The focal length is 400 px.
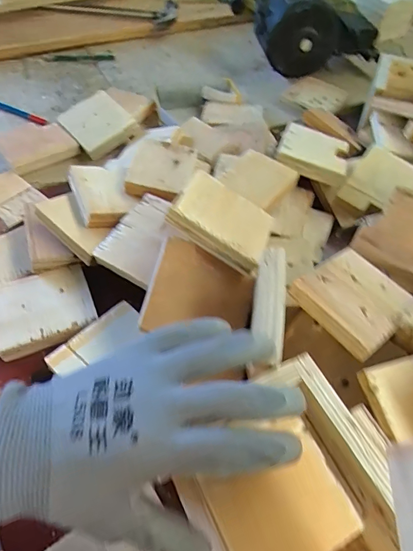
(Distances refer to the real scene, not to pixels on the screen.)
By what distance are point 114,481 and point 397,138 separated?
20.45 inches

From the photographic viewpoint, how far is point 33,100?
62.2cm

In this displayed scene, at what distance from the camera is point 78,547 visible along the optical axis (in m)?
0.289

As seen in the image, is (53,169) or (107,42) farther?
(107,42)

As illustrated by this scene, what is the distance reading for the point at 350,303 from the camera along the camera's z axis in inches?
13.48

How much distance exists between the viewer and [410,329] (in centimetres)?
33.1

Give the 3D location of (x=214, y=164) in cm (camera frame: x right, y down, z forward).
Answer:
(1.0, -13.7, 49.6)

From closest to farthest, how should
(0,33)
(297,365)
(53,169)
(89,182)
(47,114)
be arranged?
1. (297,365)
2. (89,182)
3. (53,169)
4. (47,114)
5. (0,33)

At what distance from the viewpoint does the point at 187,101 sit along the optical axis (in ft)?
2.123

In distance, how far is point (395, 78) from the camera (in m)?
0.619

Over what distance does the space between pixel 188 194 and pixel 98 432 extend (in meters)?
0.212

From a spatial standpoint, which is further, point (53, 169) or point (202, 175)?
point (53, 169)

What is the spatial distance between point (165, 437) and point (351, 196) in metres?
0.374

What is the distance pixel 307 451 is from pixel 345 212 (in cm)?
31.1

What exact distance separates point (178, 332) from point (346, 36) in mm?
668

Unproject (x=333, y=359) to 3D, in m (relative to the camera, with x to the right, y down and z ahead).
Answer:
(0.111, 0.073, 0.354)

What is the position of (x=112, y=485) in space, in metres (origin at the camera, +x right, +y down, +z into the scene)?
(-0.053, 0.117, 0.229)

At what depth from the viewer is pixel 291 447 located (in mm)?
240

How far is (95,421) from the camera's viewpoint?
0.746 ft

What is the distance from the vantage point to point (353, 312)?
33.6 centimetres

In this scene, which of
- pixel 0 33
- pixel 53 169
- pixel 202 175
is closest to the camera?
pixel 202 175

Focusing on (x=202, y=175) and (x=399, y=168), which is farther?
(x=399, y=168)

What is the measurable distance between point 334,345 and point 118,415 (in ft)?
0.676
